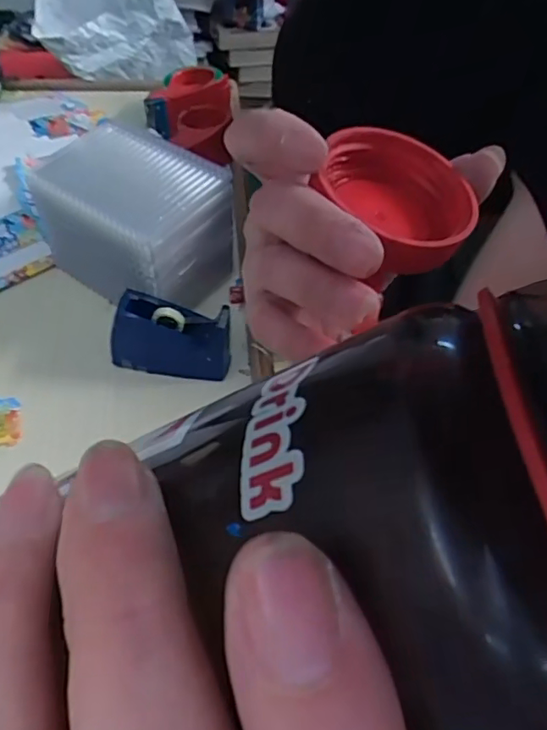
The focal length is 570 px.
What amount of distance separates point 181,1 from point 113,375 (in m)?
1.681

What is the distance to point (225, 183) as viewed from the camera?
2.165 ft

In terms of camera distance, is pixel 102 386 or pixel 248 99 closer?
pixel 102 386

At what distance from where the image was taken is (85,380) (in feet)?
2.221

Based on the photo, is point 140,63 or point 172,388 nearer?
point 172,388

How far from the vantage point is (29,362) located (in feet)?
2.243

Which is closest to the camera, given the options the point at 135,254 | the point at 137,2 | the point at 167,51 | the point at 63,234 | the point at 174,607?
the point at 174,607

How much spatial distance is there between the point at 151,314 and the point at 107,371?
9.5 cm

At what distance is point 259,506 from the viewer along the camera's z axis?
0.070 metres

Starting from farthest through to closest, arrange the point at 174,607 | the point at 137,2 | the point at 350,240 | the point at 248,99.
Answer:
the point at 248,99, the point at 137,2, the point at 350,240, the point at 174,607

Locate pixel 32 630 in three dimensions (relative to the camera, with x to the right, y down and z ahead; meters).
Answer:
(-0.033, 0.036, 0.078)

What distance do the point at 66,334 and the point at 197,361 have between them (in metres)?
0.186

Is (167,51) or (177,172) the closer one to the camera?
(177,172)

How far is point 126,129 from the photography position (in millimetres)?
714

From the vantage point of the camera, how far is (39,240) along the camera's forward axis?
2.536 ft

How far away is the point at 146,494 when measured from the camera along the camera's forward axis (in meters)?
0.079

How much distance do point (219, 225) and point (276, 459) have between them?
65.8 centimetres

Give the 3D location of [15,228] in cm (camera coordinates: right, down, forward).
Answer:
(-34.2, -18.2, 76.1)

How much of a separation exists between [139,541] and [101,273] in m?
0.673

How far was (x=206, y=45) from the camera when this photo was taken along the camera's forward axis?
196.0 centimetres

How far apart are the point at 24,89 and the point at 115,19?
304 mm

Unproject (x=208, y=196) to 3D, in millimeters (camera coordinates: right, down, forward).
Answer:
(-74, -193, 657)

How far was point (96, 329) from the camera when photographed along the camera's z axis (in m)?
0.726
